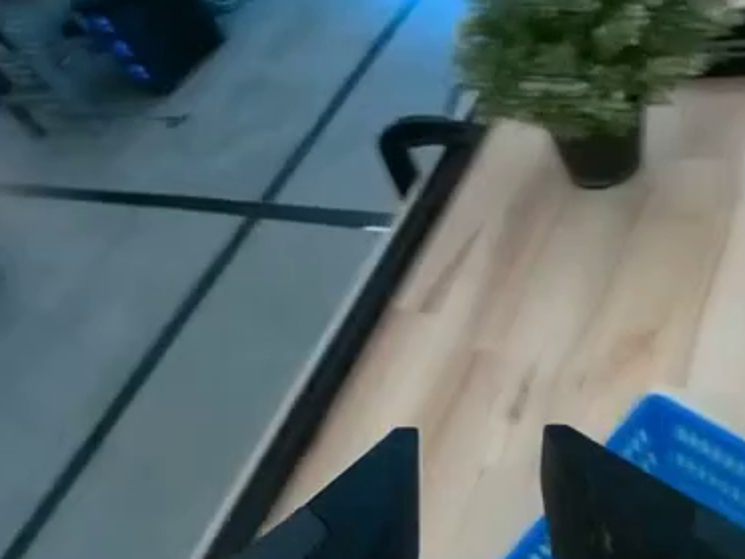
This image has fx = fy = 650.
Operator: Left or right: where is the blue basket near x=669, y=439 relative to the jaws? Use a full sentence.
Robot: Relative to the end effector, the blue basket near x=669, y=439 falls on the right.
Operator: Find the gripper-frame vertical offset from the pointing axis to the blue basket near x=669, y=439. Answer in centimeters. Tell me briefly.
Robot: Shift 12.2 centimeters down.
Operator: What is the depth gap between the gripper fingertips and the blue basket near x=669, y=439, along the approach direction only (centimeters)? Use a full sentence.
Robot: The approach depth from the fingertips to the blue basket near x=669, y=439 is about 23.1 centimeters.
